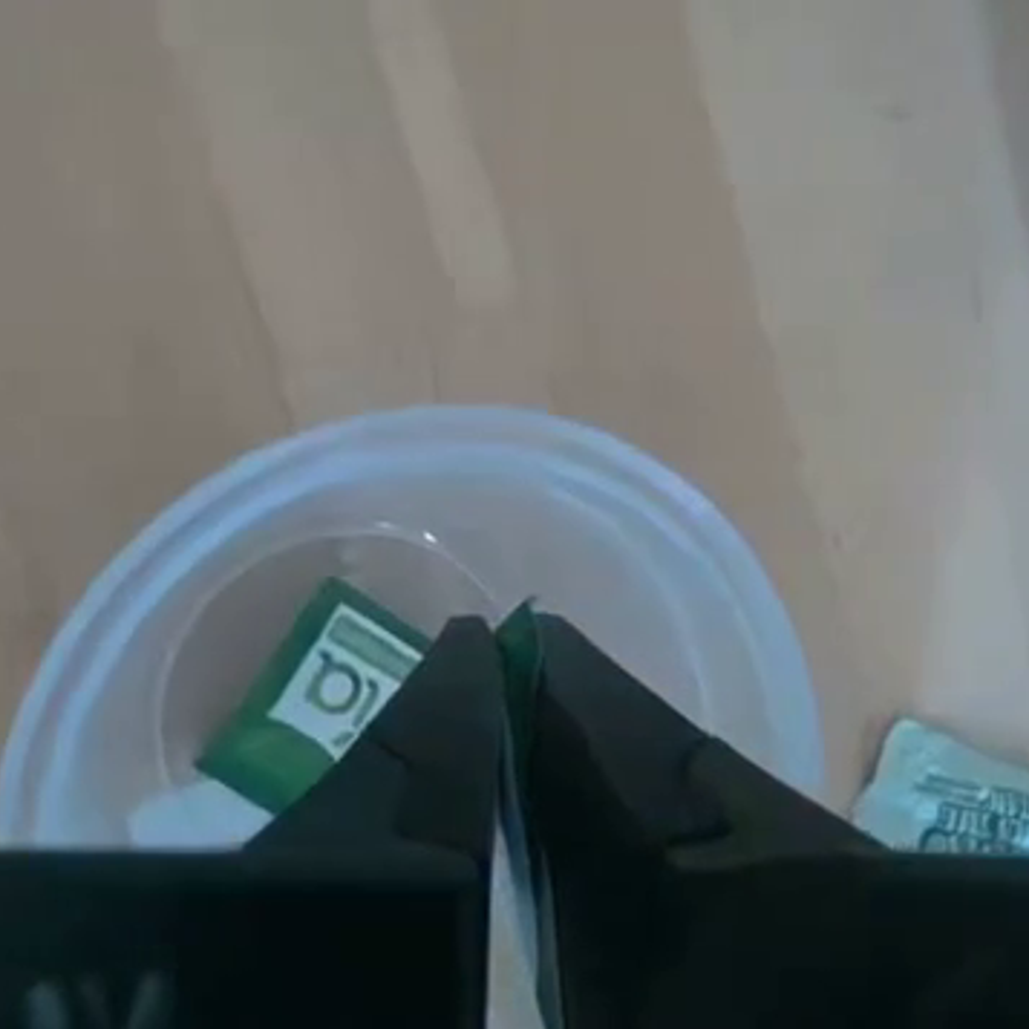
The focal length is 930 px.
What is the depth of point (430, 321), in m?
0.161
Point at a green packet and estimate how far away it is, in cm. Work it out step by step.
Pixel: (347, 652)
Endpoints: (247, 797), (381, 606)
Size in the image = sqrt((381 - 247)**2 + (797 - 606)**2) = 233 px
Actual size ~ 3.6 cm
Depth = focal length * actual size / size in the image = 930 * 3.6 / 233 = 14.4 cm
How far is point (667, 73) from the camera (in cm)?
17.0
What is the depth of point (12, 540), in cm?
14.5
